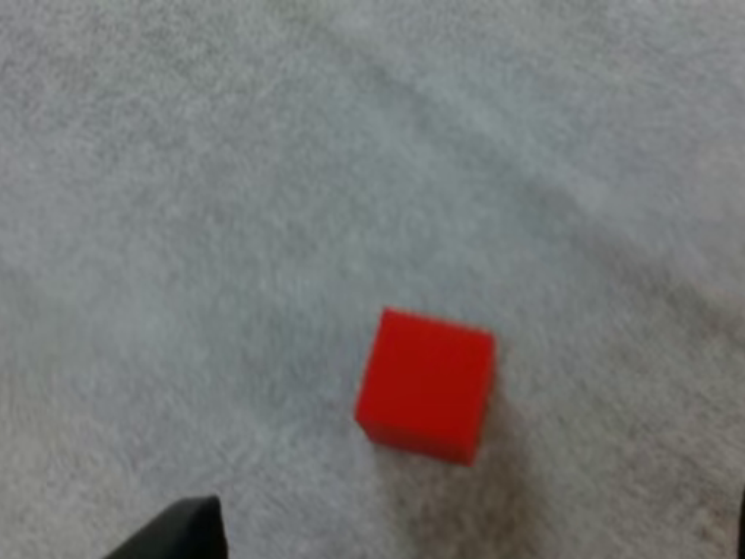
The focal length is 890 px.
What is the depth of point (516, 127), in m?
0.36
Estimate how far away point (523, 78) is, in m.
0.38
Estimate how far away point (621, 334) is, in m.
0.33
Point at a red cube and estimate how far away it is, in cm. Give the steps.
Pixel: (428, 372)
Opposite edges: (410, 449), (443, 321)
Size in the image = √((443 − 410)² + (449 − 321)²) = 132 px
Real size ≈ 4.7 cm
Depth = focal length × real size / size in the image = 890 × 4.7 / 132 = 31.7 cm
